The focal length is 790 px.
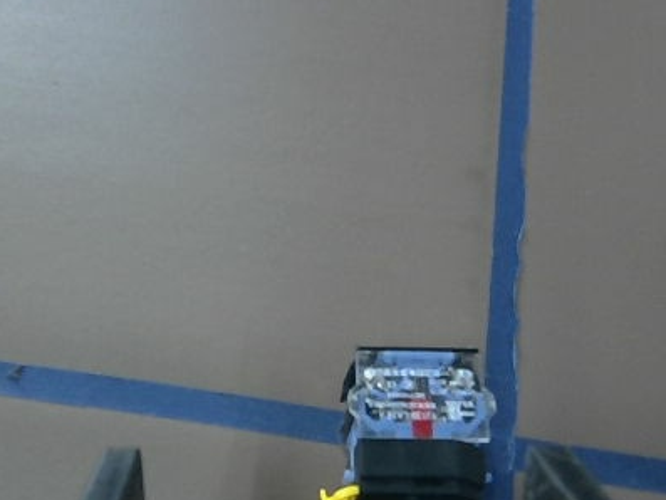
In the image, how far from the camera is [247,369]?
226mm

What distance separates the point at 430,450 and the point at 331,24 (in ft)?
0.541

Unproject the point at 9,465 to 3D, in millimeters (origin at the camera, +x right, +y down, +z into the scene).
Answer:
(-89, 59, 207)

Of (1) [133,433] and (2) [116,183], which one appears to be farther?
(2) [116,183]

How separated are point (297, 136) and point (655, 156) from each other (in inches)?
4.71

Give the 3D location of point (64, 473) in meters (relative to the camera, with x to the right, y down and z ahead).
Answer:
(-0.073, 0.061, 0.208)

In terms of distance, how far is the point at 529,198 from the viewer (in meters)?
0.261

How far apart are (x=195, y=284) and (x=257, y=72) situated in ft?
0.273

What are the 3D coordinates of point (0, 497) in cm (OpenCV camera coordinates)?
(-9.0, 6.7, 20.3)

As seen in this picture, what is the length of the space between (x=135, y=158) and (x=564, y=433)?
0.517 ft

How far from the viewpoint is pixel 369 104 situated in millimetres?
273

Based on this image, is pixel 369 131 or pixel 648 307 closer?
pixel 648 307

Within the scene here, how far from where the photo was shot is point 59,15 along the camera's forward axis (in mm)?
281

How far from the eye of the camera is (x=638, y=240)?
257 mm

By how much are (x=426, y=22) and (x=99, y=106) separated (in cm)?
12.1

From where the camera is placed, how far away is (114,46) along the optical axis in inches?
10.90

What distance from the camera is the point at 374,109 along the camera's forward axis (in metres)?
0.272

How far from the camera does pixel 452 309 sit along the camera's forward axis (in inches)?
9.46

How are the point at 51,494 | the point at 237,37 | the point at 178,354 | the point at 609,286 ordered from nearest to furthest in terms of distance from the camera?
the point at 51,494
the point at 178,354
the point at 609,286
the point at 237,37

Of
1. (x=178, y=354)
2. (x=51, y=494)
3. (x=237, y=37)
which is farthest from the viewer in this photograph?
(x=237, y=37)

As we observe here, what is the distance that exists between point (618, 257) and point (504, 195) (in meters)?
0.040

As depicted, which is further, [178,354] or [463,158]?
[463,158]

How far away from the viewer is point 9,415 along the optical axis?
214 millimetres
